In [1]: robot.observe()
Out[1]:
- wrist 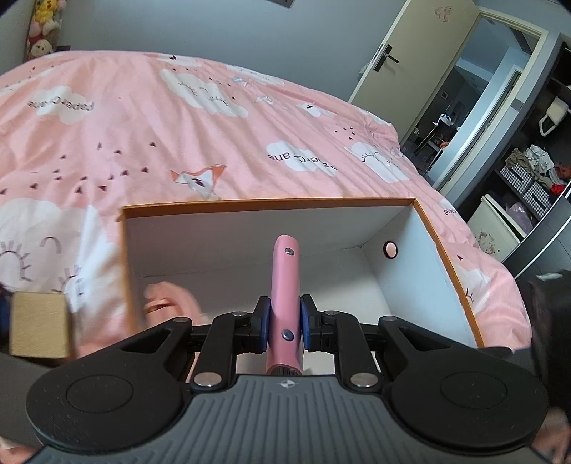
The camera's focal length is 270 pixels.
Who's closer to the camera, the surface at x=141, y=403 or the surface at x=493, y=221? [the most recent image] The surface at x=141, y=403.
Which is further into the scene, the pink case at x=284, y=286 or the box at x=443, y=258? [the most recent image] The box.
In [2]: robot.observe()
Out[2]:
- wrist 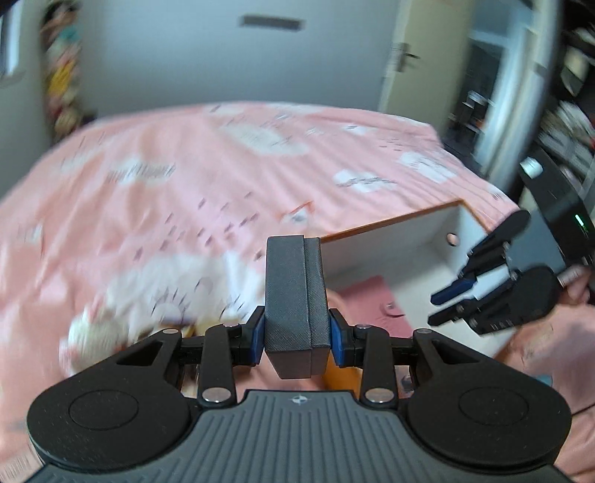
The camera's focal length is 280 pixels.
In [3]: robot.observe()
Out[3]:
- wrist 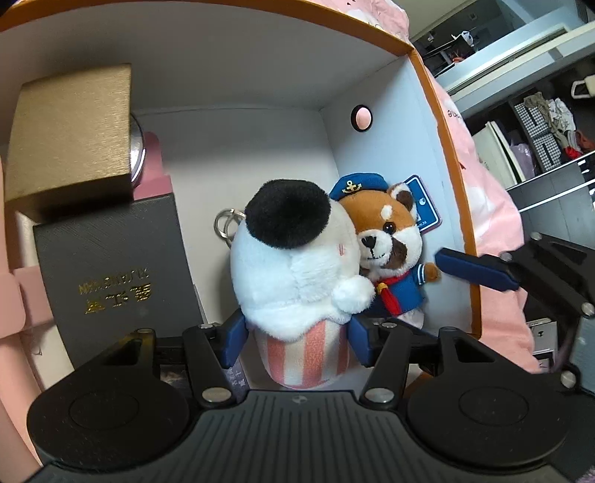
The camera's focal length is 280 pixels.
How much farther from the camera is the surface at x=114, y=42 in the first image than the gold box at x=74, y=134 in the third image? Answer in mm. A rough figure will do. 1059 millimeters.
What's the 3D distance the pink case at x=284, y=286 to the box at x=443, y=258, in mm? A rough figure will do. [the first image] 209 millimeters.
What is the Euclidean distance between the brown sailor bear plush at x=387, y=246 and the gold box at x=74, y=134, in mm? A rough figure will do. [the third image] 188 millimeters.
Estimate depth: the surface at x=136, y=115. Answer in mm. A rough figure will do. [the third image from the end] 397 millimeters.
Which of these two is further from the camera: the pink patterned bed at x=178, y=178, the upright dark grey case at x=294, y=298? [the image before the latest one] The pink patterned bed.
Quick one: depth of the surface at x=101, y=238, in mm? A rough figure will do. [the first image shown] 213 millimeters.
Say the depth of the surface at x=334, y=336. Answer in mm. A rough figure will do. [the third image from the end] 98 millimeters.
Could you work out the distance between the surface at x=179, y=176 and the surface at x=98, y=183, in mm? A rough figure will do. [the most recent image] 78 millimeters.
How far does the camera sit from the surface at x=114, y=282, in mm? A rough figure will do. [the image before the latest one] 302 millimeters.
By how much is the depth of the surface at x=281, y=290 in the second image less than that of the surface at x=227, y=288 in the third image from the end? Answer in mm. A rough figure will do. 118 millimeters.
